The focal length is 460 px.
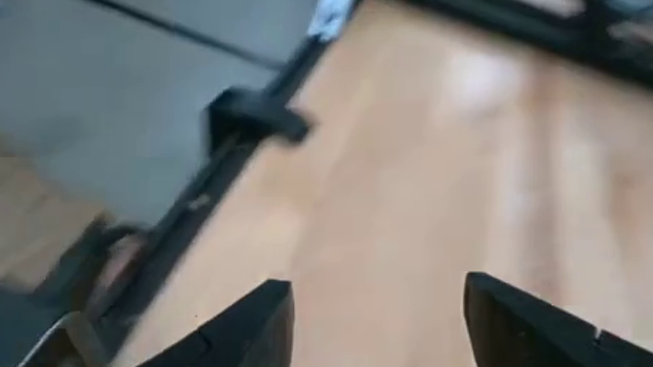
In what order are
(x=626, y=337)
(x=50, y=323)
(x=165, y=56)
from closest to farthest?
(x=50, y=323) → (x=626, y=337) → (x=165, y=56)

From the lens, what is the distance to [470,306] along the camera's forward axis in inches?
3.98

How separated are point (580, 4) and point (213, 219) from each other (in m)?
0.368

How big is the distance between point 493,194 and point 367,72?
0.436ft

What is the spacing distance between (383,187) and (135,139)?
4.048 feet

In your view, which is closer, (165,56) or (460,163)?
(460,163)

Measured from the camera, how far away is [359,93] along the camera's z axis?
32.8 centimetres

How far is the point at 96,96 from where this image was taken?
4.751ft

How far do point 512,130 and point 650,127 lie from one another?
0.143 meters

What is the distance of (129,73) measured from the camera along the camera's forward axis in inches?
61.19

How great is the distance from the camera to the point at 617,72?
1.380ft

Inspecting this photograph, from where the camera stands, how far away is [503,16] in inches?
17.02

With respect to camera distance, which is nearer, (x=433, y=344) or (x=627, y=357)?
(x=627, y=357)

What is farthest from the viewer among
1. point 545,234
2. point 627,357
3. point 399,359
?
point 545,234

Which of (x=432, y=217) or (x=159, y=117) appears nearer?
(x=432, y=217)

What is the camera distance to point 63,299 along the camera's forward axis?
0.458 feet

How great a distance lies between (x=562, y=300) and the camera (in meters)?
0.237

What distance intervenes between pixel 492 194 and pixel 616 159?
128 mm

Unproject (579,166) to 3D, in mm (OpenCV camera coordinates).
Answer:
(179, -12, 322)

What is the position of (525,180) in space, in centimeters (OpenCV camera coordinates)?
(13.0, -0.2, 29.9)

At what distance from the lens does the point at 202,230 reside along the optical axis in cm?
22.3

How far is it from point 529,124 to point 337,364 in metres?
0.246

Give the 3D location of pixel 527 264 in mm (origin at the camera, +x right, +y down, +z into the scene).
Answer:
(111, 45, 249)
